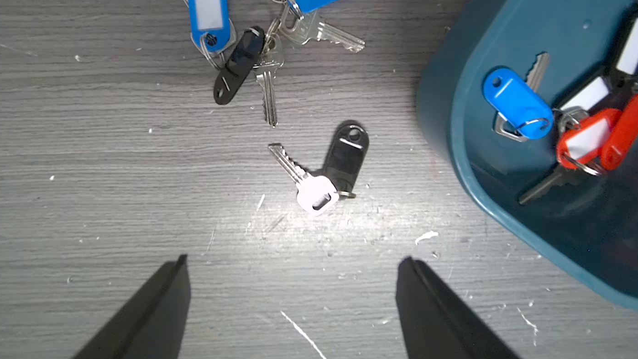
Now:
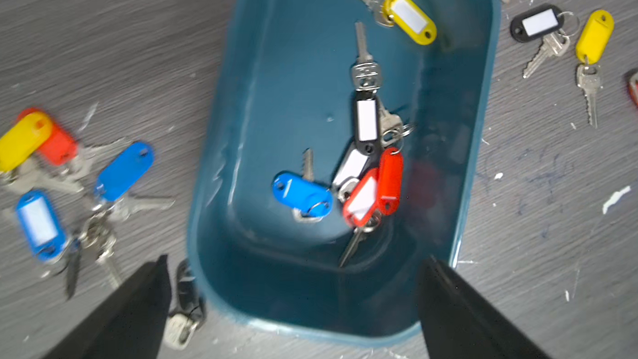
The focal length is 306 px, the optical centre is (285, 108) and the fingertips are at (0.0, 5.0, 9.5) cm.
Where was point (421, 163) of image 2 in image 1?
out of view
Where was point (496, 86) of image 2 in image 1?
out of view
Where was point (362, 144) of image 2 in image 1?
[616, 74]
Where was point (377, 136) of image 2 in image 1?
[635, 72]
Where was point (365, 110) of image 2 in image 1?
out of view
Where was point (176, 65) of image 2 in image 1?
out of view
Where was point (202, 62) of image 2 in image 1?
out of view
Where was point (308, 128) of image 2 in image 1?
[559, 28]
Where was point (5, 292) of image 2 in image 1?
[142, 67]
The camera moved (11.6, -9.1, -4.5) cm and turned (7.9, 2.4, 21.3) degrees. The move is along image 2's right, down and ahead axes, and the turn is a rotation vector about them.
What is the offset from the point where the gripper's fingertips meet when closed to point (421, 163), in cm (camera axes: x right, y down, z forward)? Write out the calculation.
Same point in image 1: out of view, so can't triangulate
Depth: about 24.0 cm
Right of the camera: about 10.7 cm
Down from the camera: about 4.1 cm
Offset = (right, down, depth) - fingertips = (10.7, 4.1, 24.0) - (0.0, 5.0, 9.5) = (10.7, -0.9, 14.5) cm
Is that point where the fingertips would close? no
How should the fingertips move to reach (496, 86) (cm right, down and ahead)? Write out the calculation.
Same point in image 1: out of view, so can't triangulate
Depth: about 26.3 cm
Right of the camera: about 18.1 cm
Down from the camera: about -1.7 cm
Offset = (right, down, depth) - fingertips = (18.1, -1.7, 26.3) - (0.0, 5.0, 9.5) = (18.1, -6.7, 16.8) cm
Is that point where the fingertips would close? no
